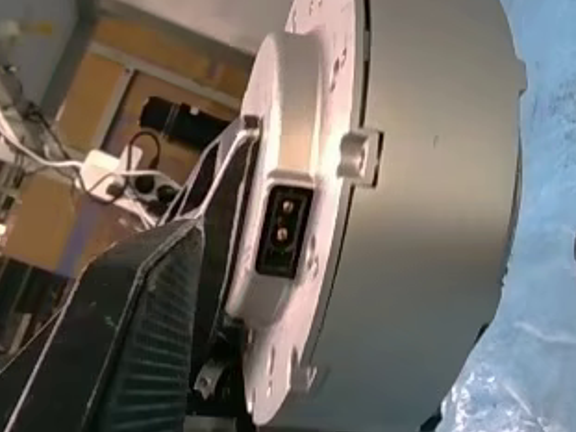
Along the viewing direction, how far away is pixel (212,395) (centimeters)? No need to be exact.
Approximately 17 centimeters.
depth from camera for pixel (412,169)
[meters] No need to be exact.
Approximately 0.10 meters.
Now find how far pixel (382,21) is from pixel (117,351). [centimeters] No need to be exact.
Approximately 6 centimeters.
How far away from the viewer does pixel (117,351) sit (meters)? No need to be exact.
Approximately 0.07 meters.
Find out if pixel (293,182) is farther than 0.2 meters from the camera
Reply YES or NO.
NO.
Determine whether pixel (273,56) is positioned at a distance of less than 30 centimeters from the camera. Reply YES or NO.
YES.
